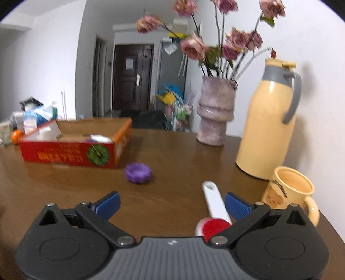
The purple cap @ (138,169) is at a depth of 0.331m.
The red cardboard box @ (64,154) sits 0.324m from the camera.
The vector from the purple cap @ (138,169) to the yellow mug @ (290,193) has a length of 0.293m.
